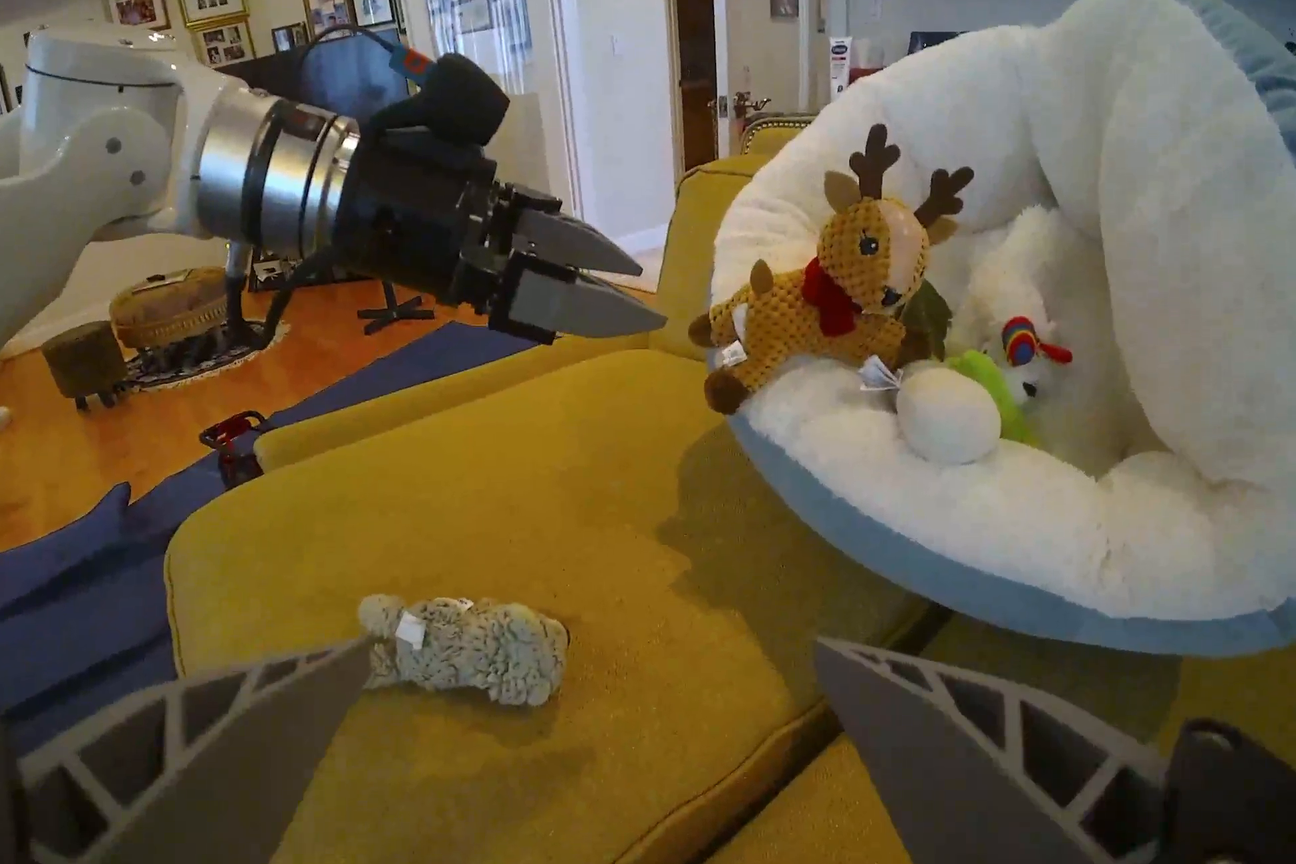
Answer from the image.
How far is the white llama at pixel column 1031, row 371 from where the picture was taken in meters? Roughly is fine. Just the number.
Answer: 0.43
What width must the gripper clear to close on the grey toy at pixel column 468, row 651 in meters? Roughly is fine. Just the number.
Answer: 0.05
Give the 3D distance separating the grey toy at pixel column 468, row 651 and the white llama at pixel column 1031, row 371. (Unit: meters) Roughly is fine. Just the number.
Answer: 0.42
